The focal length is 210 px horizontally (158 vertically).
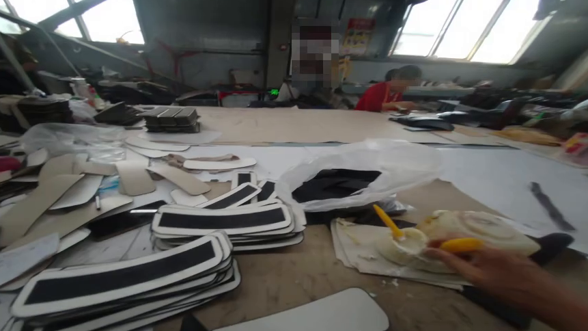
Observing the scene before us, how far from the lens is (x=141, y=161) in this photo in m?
0.691

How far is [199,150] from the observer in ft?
2.693

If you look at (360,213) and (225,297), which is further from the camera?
(360,213)

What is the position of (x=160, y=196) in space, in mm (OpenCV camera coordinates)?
(-354, 110, 515)

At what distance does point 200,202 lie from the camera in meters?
0.513

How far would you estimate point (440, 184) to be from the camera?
0.802m

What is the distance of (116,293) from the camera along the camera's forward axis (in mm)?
226

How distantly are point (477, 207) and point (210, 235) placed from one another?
0.747m

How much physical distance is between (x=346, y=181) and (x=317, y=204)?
0.269 meters

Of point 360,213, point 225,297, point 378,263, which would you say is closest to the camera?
point 225,297

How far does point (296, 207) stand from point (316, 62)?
4.562m

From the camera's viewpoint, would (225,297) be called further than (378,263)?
No

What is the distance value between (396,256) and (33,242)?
671 mm

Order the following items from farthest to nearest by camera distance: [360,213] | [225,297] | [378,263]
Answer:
[360,213] → [378,263] → [225,297]

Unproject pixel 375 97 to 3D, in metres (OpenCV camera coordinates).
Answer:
(0.685, -0.766, 2.080)

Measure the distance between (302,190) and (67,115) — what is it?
3.944ft

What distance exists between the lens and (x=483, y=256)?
25.5 centimetres

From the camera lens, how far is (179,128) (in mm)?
1009

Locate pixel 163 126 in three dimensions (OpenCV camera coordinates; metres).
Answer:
(-0.629, -0.250, 0.978)

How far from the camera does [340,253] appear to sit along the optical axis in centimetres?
41.8

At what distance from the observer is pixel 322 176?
637 mm

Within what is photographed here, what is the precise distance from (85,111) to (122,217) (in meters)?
1.017
